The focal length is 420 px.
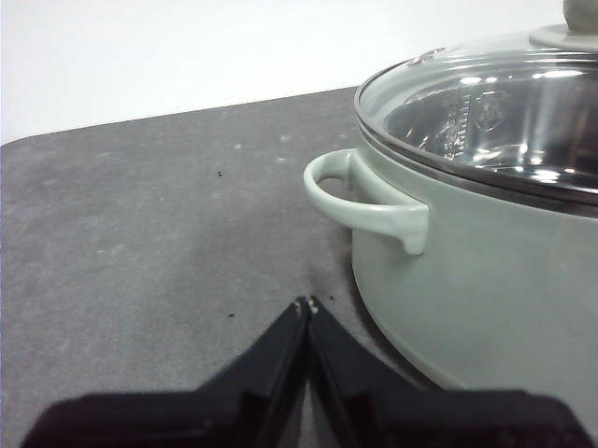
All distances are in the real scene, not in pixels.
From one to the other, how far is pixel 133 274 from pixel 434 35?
0.670 metres

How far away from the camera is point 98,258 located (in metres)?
0.389

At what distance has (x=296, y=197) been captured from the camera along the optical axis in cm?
44.9

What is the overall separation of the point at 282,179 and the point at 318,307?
1.232 ft

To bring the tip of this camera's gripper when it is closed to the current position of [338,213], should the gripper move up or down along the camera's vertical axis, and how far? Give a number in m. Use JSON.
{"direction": "up", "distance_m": 0.032}

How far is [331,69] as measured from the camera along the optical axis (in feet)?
2.483

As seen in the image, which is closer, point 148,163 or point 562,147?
point 562,147

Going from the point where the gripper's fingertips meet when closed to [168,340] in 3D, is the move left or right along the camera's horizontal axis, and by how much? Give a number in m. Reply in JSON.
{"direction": "left", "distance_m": 0.095}

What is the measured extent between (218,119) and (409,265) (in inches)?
22.18

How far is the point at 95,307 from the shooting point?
331mm

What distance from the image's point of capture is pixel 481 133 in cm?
31.7

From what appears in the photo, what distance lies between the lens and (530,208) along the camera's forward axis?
151 millimetres

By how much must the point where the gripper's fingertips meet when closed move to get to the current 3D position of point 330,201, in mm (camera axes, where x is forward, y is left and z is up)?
(57, -11, 37)

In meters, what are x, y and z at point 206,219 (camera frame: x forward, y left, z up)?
(0.428, 0.100, 0.005)

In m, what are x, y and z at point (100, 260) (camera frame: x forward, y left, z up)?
(0.384, 0.185, -0.033)

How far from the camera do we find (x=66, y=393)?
268 millimetres

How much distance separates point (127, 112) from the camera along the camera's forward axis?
0.722m

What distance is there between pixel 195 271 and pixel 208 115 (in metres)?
0.425

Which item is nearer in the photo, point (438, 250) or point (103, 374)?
point (438, 250)

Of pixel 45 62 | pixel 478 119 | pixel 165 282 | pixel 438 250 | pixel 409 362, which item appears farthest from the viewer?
pixel 45 62

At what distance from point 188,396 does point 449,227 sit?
14.2 cm

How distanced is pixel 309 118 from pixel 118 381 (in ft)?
1.581

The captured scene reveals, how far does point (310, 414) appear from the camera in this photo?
23.7cm

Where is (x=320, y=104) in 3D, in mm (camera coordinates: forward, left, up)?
(708, -25, 201)

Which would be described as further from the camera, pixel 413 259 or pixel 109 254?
pixel 109 254

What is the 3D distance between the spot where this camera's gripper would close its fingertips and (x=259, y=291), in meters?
0.202

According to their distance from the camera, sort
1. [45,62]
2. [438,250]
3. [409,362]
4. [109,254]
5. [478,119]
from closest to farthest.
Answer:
[438,250]
[409,362]
[478,119]
[109,254]
[45,62]
